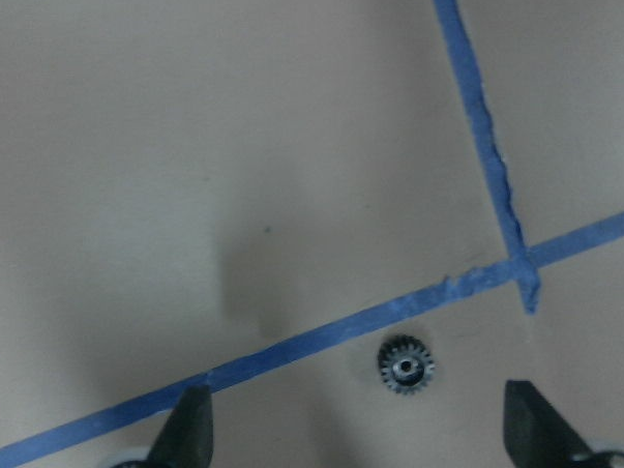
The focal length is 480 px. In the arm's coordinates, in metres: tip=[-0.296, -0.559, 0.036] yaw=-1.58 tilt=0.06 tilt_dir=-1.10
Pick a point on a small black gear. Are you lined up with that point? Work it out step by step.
Small black gear: pixel (405, 359)
Where the gripper would land: (343, 350)
Offset right in the image ≈ 0.025 m
Offset up in the image ≈ -0.004 m
Image right, in the arm's axes = (cos(yaw), sin(yaw)) = (cos(-1.58), sin(-1.58)) = (-0.009, -1.000)
Image up, in the arm's axes = (-sin(yaw), cos(yaw)) = (1.000, -0.009)
Move = offset right * image right + offset up * image up = 0.025 * (-0.009, -1.000) + (-0.004) * (1.000, -0.009) = (-0.004, -0.025) m
Goal = tip + move = (-0.296, -0.559) + (-0.004, -0.025) = (-0.300, -0.584) m
Distance to move = sqrt((-0.004)^2 + (-0.025)^2) = 0.025 m
Lined up (within 0.02 m)? 0.025 >= 0.02, so no
